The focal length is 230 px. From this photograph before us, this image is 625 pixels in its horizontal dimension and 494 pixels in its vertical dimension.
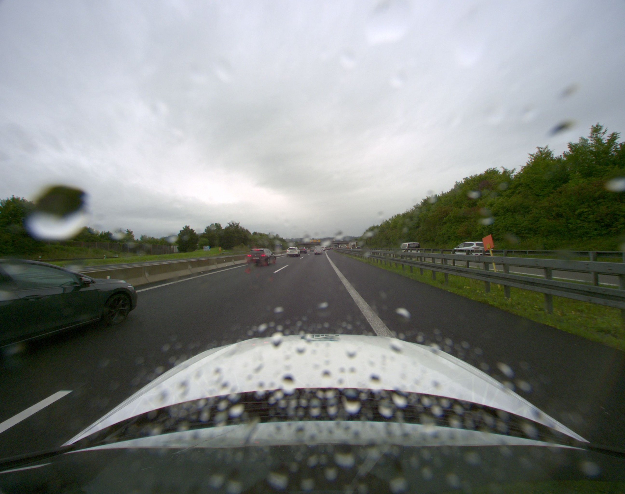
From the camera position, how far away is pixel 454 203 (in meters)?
43.8

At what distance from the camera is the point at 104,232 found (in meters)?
72.3

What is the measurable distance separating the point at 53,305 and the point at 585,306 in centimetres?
1159

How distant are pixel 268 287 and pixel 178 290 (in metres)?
3.23

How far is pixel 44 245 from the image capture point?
45.6 meters

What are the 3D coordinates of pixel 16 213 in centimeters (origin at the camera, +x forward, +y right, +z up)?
(4169, -5365, 563)

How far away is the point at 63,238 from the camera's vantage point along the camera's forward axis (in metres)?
55.8

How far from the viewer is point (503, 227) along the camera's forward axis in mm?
27683

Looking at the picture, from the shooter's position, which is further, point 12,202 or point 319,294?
point 12,202

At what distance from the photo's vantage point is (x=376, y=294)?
7446 mm

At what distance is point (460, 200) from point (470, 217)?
858cm

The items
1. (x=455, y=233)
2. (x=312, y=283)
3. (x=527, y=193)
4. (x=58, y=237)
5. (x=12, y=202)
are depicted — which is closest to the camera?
(x=312, y=283)

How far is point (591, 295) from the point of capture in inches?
164

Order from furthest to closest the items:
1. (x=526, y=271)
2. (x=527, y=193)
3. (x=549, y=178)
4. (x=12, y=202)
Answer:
1. (x=12, y=202)
2. (x=527, y=193)
3. (x=549, y=178)
4. (x=526, y=271)

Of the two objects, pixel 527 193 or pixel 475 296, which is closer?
pixel 475 296

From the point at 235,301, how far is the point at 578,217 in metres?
28.5

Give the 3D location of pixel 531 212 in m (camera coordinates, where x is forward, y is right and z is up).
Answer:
(24.89, 22.88, 3.46)

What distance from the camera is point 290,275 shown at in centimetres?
1290

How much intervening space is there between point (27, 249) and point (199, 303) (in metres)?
60.1

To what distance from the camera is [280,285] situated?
9.61 meters

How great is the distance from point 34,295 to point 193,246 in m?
69.4

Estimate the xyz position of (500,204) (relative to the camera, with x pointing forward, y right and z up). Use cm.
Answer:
(2836, 2223, 487)

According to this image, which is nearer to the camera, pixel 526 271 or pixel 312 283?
pixel 312 283
